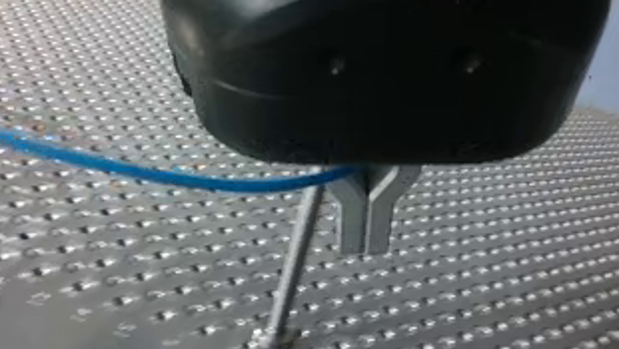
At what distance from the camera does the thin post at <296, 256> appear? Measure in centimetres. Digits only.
25.2
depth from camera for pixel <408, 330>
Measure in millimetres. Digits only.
310
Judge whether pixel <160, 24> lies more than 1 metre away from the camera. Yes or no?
no
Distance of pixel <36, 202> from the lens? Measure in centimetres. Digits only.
32.6
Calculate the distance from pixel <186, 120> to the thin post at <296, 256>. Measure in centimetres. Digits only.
23.6
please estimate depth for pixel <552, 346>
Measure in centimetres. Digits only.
32.2
